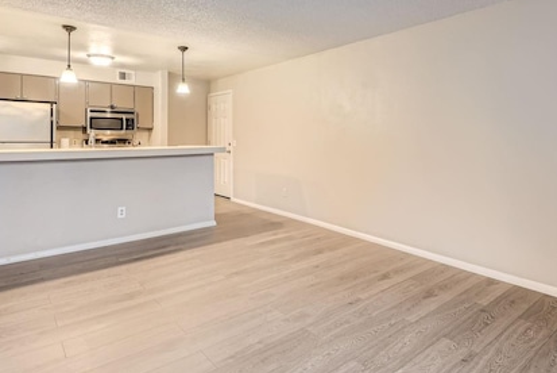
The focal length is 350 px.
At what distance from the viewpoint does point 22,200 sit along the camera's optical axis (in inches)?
139

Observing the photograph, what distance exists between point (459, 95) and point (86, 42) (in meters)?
4.28

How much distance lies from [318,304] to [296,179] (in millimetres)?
2643

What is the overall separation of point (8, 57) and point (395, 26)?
5.29 meters

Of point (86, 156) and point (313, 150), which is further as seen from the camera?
point (313, 150)

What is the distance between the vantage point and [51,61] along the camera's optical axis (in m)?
5.33

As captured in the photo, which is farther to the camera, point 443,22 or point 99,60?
point 99,60

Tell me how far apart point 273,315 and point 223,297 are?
1.51ft

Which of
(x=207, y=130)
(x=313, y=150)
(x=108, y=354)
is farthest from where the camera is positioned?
(x=207, y=130)

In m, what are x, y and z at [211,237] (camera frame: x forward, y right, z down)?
(4.28, -0.78, 0.57)

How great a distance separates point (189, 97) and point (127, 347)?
5.42m

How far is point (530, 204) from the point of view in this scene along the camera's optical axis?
280 centimetres

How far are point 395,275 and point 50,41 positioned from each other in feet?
15.4

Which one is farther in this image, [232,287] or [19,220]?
[19,220]

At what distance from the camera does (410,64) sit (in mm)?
3461

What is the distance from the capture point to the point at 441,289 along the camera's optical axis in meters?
2.89

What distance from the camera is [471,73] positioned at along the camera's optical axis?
9.88ft

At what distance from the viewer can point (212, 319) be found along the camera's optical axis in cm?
247

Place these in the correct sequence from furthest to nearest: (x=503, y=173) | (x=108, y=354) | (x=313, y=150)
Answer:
(x=313, y=150)
(x=503, y=173)
(x=108, y=354)

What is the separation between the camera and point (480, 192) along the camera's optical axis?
310 cm

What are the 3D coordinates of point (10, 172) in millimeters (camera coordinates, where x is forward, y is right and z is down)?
(3419, -2514, -155)

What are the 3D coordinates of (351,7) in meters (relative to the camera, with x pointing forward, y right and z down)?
(2.89, 0.64, -1.56)

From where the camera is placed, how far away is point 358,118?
4.08 meters
